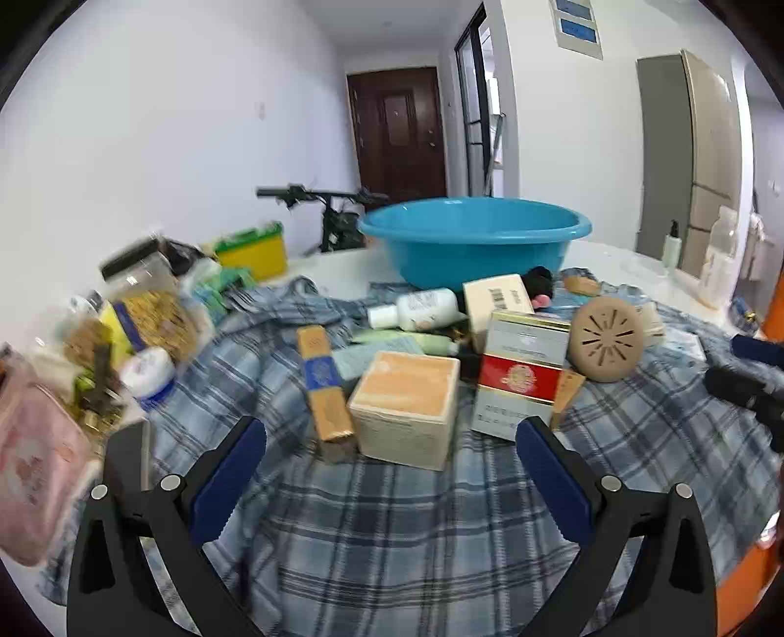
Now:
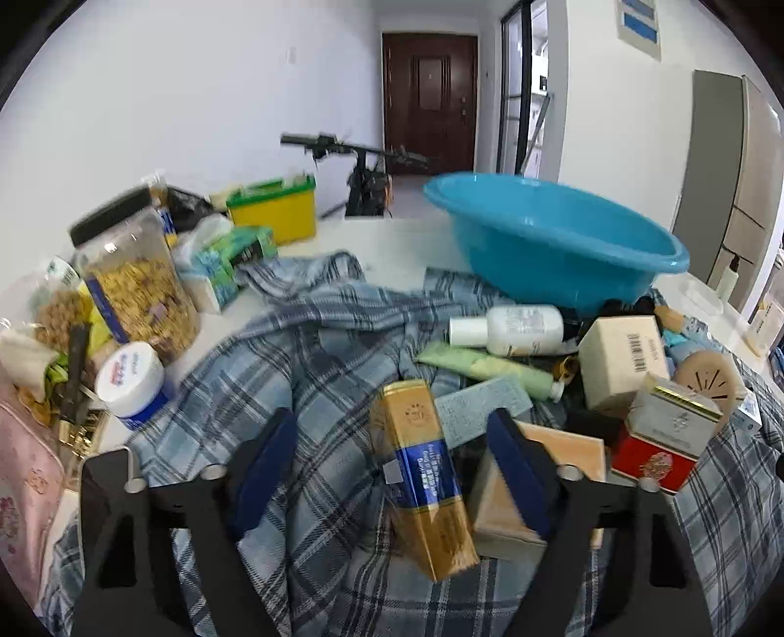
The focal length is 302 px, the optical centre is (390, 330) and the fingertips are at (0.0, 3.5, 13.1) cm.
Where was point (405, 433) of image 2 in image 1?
[306, 353]
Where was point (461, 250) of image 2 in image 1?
[394, 265]
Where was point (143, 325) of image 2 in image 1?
[158, 337]
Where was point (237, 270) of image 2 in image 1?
[225, 296]
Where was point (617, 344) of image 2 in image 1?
[479, 298]
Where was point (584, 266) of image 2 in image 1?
[486, 253]
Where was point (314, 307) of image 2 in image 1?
[275, 311]
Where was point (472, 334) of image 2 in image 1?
[387, 317]
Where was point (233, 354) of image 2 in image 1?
[222, 344]
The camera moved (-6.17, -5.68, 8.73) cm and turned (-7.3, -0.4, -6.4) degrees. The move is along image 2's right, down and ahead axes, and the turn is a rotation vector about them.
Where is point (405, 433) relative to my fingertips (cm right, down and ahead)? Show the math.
In image 1: (306, 353)
Lens distortion: small
With the camera's turn undone = (306, 353) rotated by (7.3, 0.4, 6.4) degrees = (308, 305)
Disparity in y = 305 - 433 = -128 px
Pixels from centre = 305 - 330 = -25 px
Depth = (focal length * move down - pixels from centre * move ahead) / disparity = (302 * (-5.68) - (-25) * 8.73) / (-128) = (-1715.36 - (-218.25)) / (-128) = -1497.11 / (-128) = 11.7 cm
Right of the camera ≈ 0.6 cm
Down from the camera ≈ 4.2 cm
From the fingertips = (right, down, depth) - fingertips = (0.6, 4.2, 11.7) - (0.0, 3.5, 13.1) = (0.6, 0.7, -1.4) cm
Between the fingers? yes
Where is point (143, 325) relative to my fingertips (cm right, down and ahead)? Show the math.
In image 1: (158, 337)
Lens distortion: too large to triangulate
Depth ≈ 20.5 cm
Right of the camera ≈ -22.4 cm
Down from the camera ≈ -0.4 cm
From the fingertips = (right, down, depth) - fingertips = (-22.4, -0.4, 20.5) - (0.0, 3.5, 13.1) = (-22.4, -3.9, 7.4) cm
Between the fingers? no
